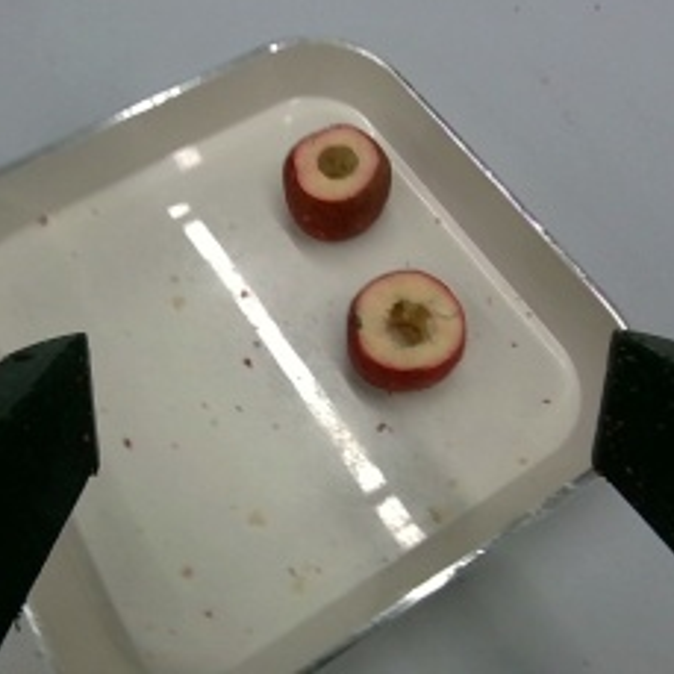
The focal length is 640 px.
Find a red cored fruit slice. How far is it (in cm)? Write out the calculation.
Position in the image: (337, 166)
Endpoints: (288, 207), (388, 157)
Span in the image = sqrt((388 - 288)^2 + (207 - 157)^2) = 112 px
Real span ≈ 3.0 cm
Distance = focal length * real span / span in the image = 640 * 3.0 / 112 = 17.1 cm
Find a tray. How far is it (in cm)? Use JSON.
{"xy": [298, 492], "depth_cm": 15.5}
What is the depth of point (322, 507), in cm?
15.4
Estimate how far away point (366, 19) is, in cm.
22.7
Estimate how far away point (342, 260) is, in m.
0.18
